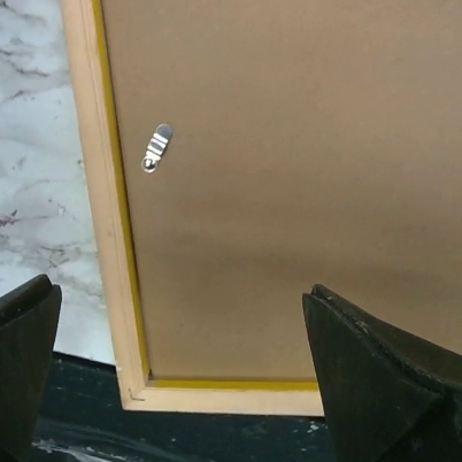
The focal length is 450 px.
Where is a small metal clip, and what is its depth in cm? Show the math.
Location: (162, 137)
Edges: (145, 170), (167, 126)
Apparent size = sqrt((167 - 145)^2 + (170 - 126)^2) = 49 px
True size ≈ 2.4 cm
Distance = focal length * true size / apparent size = 450 * 2.4 / 49 = 22.0 cm
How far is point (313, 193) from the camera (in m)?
0.21
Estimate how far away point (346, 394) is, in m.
0.11
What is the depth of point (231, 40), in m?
0.20
